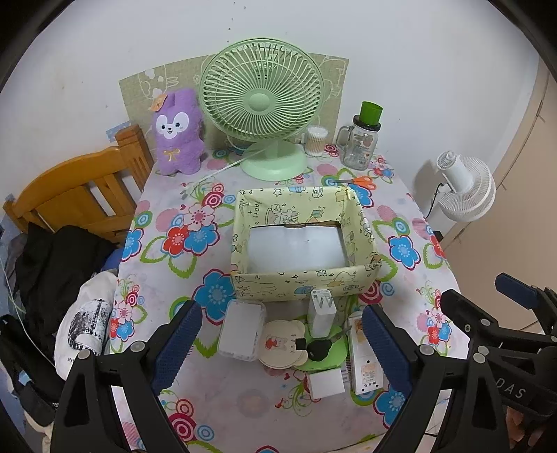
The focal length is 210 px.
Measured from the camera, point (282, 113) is 311 mm away.
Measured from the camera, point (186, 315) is 94 mm away.
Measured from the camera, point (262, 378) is 264 mm away.
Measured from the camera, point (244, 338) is 265 mm away.
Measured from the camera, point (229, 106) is 302 mm away.
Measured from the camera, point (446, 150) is 645 mm away.
